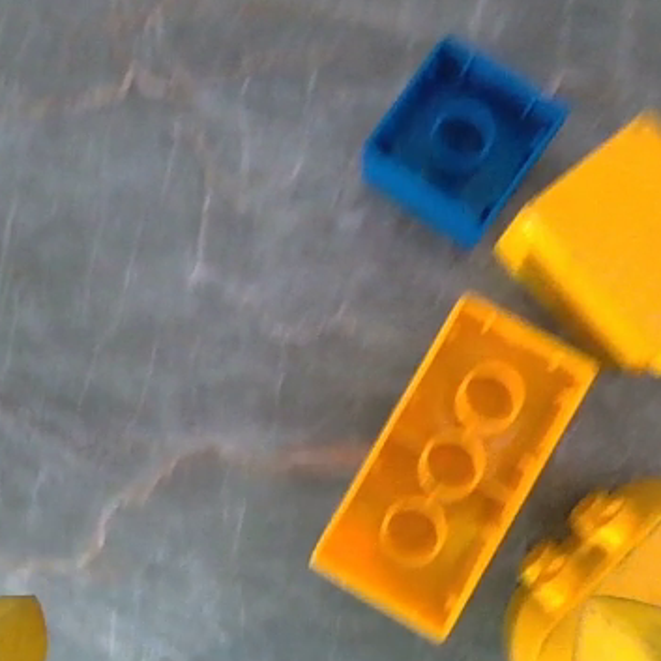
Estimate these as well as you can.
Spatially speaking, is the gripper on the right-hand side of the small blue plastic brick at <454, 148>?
No
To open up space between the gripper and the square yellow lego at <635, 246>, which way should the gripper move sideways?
left
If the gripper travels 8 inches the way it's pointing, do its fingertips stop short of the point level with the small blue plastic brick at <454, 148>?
No
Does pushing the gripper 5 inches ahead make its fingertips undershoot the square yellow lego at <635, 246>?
No
